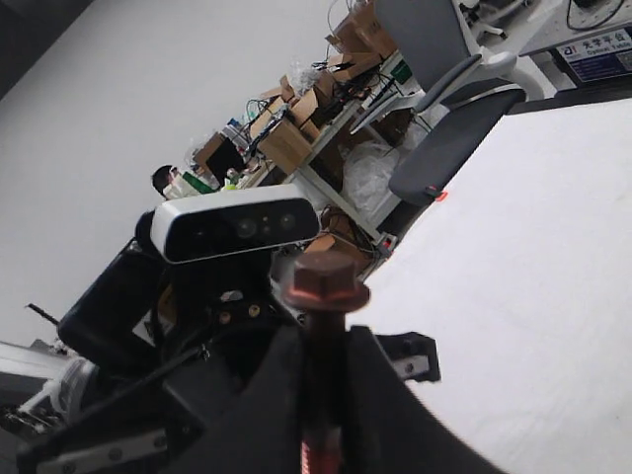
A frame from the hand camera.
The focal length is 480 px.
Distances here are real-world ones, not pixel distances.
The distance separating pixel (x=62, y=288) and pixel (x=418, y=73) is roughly 305 cm.
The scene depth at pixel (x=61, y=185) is 346 cm.
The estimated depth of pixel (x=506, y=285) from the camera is 49 cm.
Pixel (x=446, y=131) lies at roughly 169 cm from the camera.
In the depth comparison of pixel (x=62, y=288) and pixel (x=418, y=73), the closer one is pixel (x=418, y=73).
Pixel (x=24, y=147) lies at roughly 341 cm from the camera.
